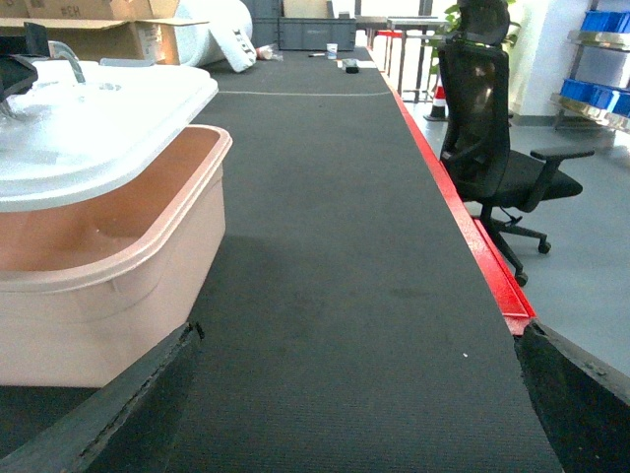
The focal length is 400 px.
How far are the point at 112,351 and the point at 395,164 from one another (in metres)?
0.677

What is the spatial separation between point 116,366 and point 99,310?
64 millimetres

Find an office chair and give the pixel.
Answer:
(492, 148)

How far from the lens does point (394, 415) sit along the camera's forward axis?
32.9 centimetres

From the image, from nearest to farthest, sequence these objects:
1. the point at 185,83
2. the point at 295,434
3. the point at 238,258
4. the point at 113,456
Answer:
the point at 113,456 < the point at 295,434 < the point at 185,83 < the point at 238,258

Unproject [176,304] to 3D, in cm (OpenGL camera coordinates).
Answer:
(-13.4, -5.6, -36.9)

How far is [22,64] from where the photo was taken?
0.290 meters

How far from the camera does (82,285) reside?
0.781ft

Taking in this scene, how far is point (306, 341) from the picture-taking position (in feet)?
1.295

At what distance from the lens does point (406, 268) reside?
50.4cm

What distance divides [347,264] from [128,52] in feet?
3.221

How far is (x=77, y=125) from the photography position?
29.0 centimetres

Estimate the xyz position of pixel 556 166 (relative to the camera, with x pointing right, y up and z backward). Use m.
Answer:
(0.915, 0.307, -1.505)

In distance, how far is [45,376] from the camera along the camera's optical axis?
12.37 inches

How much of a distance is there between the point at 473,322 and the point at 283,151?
24.43 inches

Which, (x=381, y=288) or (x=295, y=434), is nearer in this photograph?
(x=295, y=434)

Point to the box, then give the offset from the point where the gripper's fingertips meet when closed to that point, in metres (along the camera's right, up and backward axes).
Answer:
(109, 267), offset (-0.140, 0.009, -0.144)

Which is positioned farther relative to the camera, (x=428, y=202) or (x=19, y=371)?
(x=428, y=202)

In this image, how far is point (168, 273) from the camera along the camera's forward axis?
0.337 meters
